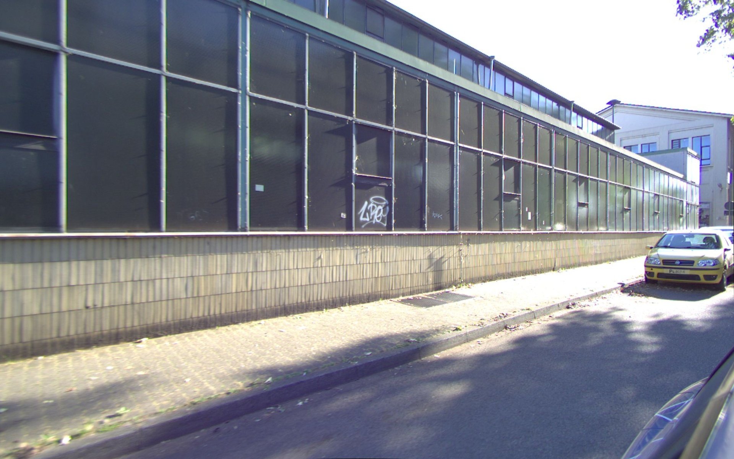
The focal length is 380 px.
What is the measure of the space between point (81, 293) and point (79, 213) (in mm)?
843

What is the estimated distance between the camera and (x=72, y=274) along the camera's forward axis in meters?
4.09

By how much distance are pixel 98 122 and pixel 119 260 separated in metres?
1.52

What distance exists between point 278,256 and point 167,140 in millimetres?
2091

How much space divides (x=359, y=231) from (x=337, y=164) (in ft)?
3.88

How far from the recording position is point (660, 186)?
65.9 feet

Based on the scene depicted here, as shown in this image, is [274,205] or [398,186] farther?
[398,186]

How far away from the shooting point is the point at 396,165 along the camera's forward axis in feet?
24.1

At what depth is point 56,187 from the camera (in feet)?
13.4

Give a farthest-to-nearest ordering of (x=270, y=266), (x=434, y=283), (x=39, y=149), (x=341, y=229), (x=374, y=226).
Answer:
(x=434, y=283)
(x=374, y=226)
(x=341, y=229)
(x=270, y=266)
(x=39, y=149)

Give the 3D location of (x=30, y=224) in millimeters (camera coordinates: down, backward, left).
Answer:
(-9, -3942, 3445)

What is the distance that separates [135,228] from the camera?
455 centimetres

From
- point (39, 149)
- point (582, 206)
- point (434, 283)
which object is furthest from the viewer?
point (582, 206)

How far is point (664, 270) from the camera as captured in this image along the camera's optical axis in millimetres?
9795

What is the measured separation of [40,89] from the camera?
3.97 m

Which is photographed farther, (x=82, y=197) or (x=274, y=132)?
(x=274, y=132)

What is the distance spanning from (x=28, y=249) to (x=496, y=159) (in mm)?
9110

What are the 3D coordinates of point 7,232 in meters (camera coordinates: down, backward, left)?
(0.07, -3.73, 3.49)

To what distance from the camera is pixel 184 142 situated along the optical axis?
485 centimetres

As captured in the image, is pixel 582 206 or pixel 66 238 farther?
pixel 582 206

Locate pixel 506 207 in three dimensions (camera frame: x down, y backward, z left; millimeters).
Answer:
(-444, -10002, -3802)

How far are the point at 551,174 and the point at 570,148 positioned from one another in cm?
161

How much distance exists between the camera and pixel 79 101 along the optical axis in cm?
421
